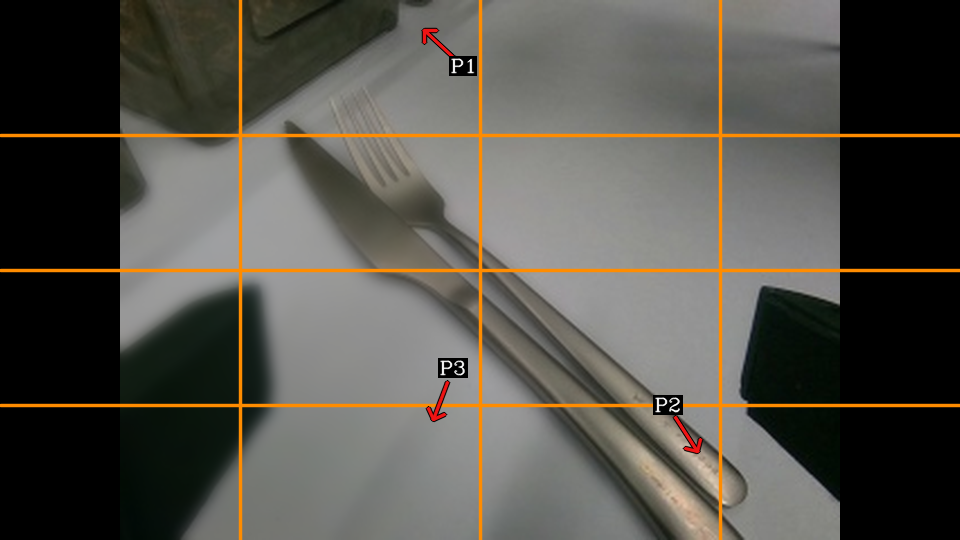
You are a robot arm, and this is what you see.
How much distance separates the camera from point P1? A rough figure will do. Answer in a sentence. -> The depth of point P1 is 29 centimetres.
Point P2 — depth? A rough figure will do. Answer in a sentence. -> From where the picture was taken, point P2 is about 14 centimetres away.
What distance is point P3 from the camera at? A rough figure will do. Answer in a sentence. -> Point P3 has a depth from the camera of 14 centimetres.
